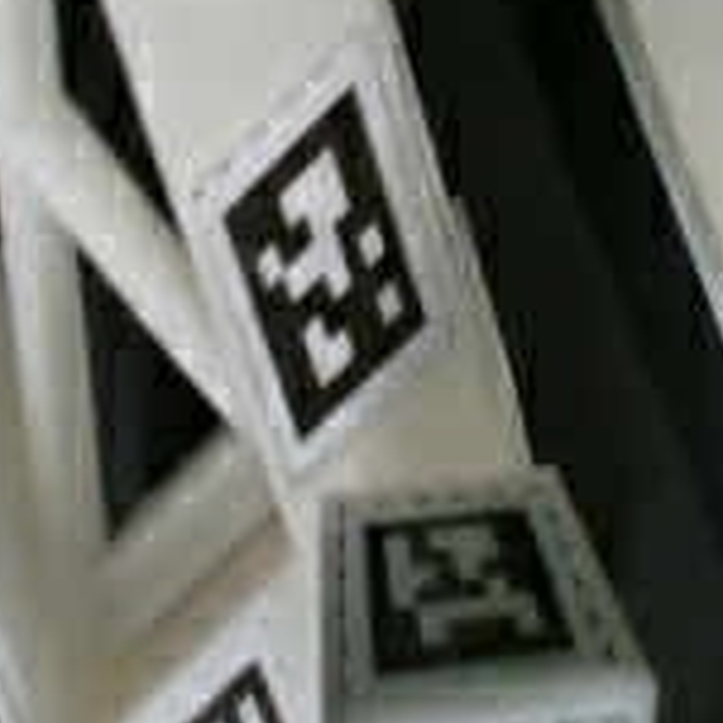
Q: nearer the camera? the spot at pixel <634, 576> or the spot at pixel <45, 711>
A: the spot at pixel <45, 711>
Q: Roughly how far is the spot at pixel <457, 447> from the spot at pixel <45, 711> in the actual scene?
A: about 69 millimeters
Q: Could you figure out which of the spot at pixel <241, 155> and the spot at pixel <524, 356> is farther away?
A: the spot at pixel <524, 356>
